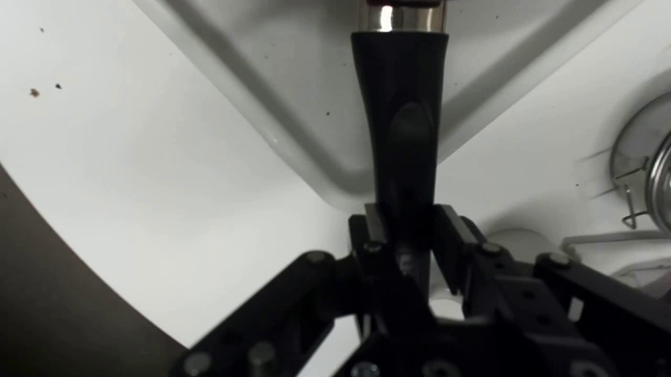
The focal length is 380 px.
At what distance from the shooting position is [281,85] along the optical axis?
0.720 feet

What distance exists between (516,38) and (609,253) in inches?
6.54

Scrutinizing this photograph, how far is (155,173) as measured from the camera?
240 mm

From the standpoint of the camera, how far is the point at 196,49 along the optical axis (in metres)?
0.193

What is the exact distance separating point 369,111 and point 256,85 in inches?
3.46

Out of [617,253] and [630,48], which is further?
[617,253]

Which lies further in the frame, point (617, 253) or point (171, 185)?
point (617, 253)

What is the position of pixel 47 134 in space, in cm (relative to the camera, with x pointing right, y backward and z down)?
(-17.1, -22.9, -3.2)

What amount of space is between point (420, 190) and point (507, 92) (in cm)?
8.7

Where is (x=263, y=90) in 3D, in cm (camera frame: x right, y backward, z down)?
(-4.1, -21.8, -5.6)

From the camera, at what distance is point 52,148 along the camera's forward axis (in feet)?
0.760

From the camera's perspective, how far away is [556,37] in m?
0.208

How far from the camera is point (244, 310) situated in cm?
9.8

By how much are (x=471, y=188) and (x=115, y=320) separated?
1264 millimetres

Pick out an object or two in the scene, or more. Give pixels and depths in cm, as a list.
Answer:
- handle (403, 104): 14.9 cm

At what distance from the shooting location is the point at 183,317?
0.913ft

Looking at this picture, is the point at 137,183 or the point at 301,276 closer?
the point at 301,276

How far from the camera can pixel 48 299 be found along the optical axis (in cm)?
114.5
